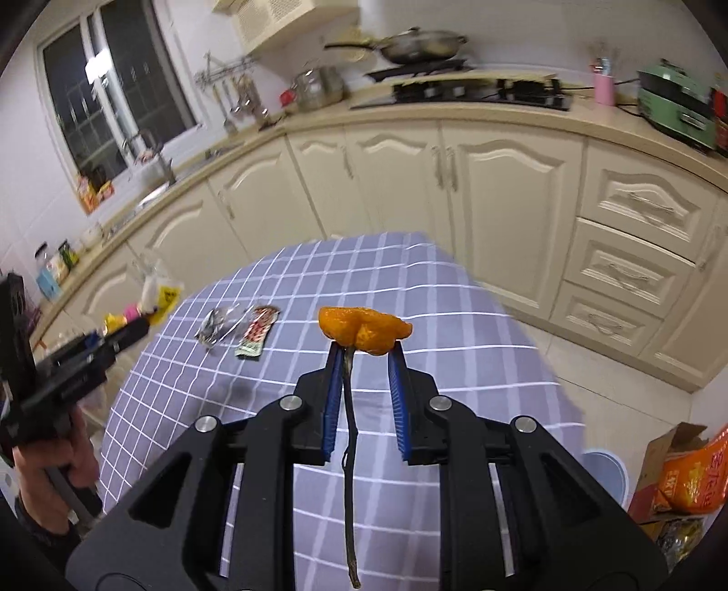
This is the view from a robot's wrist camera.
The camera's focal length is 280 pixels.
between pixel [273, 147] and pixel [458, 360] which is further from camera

pixel [273, 147]

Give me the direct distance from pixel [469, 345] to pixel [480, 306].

about 48mm

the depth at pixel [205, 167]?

about 968mm

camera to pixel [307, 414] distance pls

about 75mm

